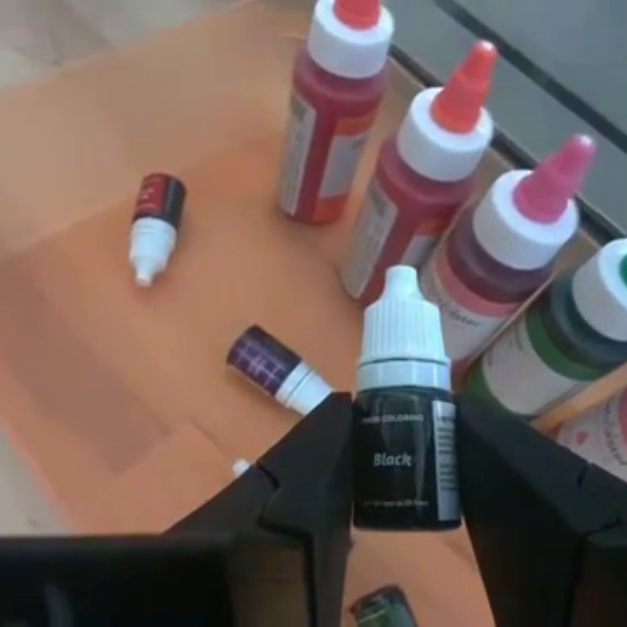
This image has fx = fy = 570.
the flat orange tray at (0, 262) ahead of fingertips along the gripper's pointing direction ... 12 centimetres
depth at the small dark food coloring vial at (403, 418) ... 10 centimetres
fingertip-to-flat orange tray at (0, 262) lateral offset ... Left: 15 centimetres
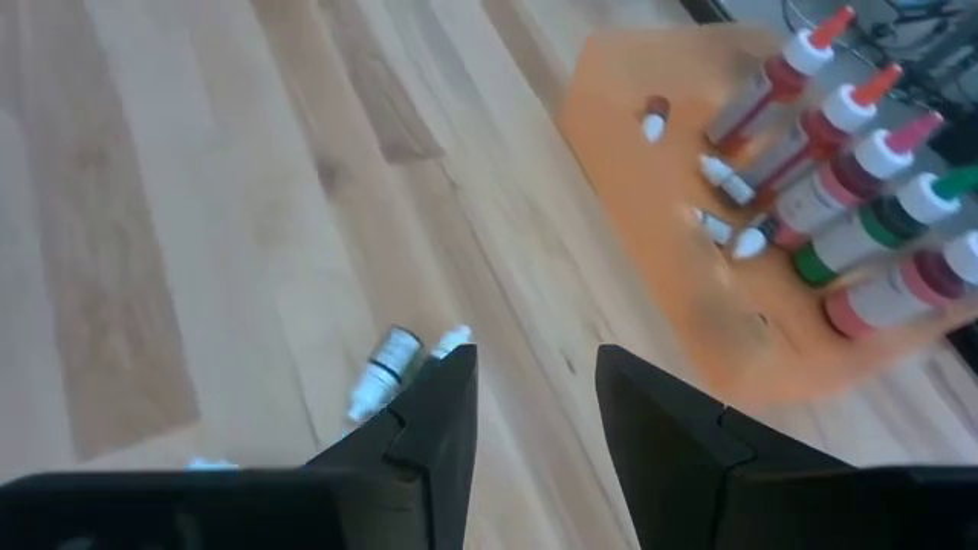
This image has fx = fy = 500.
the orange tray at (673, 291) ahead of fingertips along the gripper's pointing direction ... 18 centimetres
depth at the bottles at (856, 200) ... 32 centimetres
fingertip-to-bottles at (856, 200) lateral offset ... Right: 23 centimetres
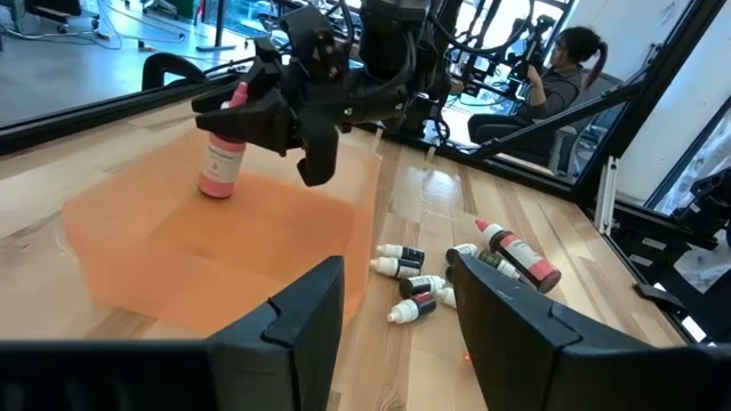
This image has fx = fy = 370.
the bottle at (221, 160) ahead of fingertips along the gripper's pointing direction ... 25 centimetres
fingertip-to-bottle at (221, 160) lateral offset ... Left: 15 centimetres
